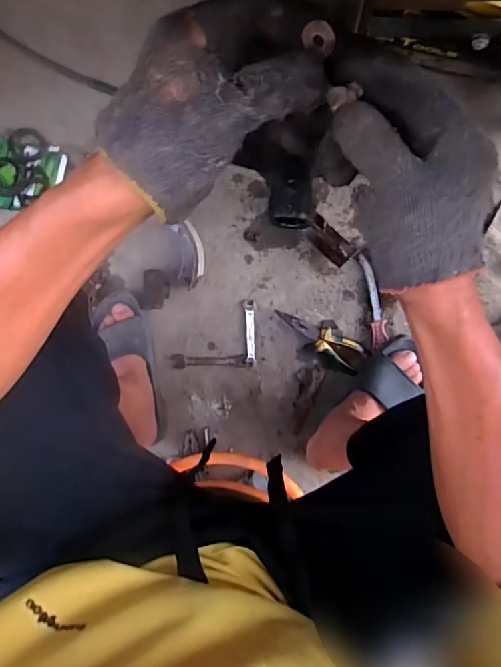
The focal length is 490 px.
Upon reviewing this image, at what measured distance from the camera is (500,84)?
0.806 meters

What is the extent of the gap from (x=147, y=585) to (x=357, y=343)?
1.942 ft

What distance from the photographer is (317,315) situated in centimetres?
88.1

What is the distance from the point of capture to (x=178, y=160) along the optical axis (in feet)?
0.881

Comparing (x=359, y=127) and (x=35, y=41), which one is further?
(x=35, y=41)

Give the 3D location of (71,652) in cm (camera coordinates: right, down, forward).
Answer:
(-10.5, 18.7, 28.7)

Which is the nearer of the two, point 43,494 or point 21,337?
point 21,337

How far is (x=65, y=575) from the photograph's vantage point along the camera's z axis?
35.0 cm

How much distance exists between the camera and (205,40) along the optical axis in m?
0.257

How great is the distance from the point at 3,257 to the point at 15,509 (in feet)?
0.862

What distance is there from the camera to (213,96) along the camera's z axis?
0.841ft

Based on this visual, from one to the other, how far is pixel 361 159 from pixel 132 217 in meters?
0.142

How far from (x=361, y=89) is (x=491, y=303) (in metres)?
0.686

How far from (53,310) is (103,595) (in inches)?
8.03

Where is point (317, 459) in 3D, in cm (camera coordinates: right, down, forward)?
(11.0, 20.6, 80.4)

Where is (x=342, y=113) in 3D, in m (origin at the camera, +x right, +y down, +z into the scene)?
(0.053, -0.126, 0.281)

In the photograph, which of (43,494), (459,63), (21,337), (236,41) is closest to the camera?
(236,41)

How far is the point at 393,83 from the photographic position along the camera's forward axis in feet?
0.892

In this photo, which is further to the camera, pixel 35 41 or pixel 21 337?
pixel 35 41

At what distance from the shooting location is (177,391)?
0.884 meters

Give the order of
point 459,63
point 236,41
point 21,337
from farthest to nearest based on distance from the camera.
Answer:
1. point 459,63
2. point 21,337
3. point 236,41

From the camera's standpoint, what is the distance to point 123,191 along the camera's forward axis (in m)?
0.285

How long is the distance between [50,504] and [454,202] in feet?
1.377
